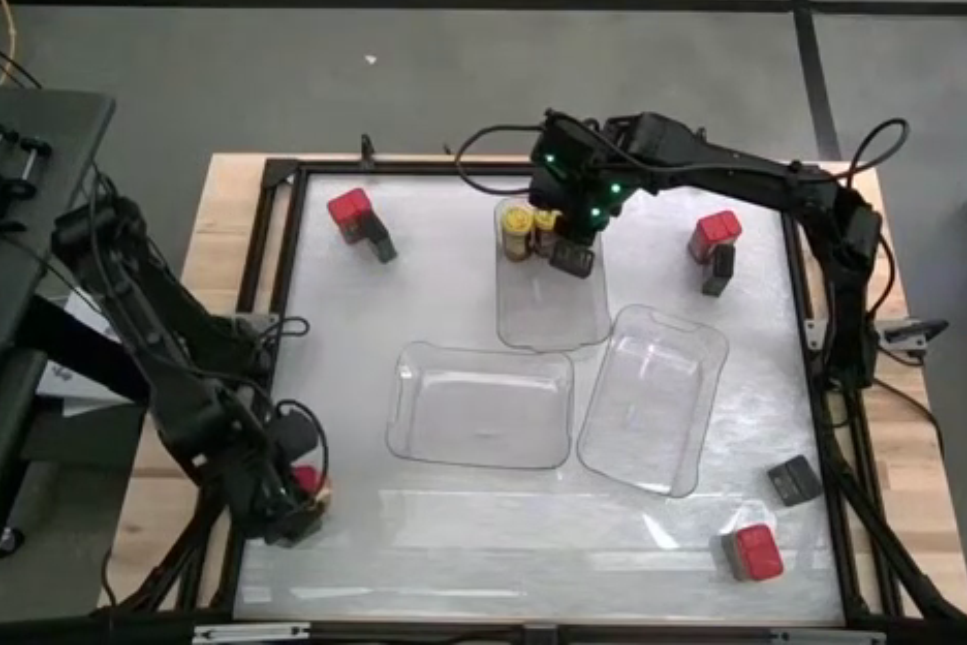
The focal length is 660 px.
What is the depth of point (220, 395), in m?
0.676
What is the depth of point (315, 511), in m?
0.779
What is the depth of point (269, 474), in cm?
70.0
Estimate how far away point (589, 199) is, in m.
0.809
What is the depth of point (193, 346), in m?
0.873
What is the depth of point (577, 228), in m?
0.850
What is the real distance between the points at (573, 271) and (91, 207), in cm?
54.8
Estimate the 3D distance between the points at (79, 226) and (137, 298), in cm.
12.0
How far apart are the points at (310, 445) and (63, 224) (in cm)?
37.2
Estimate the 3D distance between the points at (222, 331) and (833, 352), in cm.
83.5
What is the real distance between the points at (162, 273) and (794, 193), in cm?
72.5
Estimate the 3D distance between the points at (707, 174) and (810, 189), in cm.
10.5
